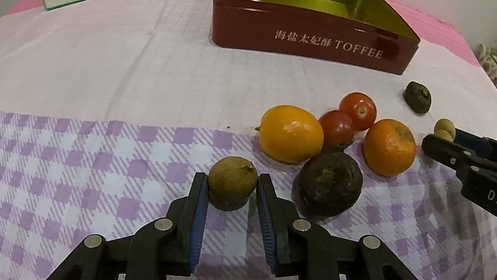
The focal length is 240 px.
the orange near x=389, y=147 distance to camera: 0.13 m
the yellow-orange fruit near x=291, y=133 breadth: 0.04 m
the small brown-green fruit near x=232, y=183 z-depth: 0.11 m
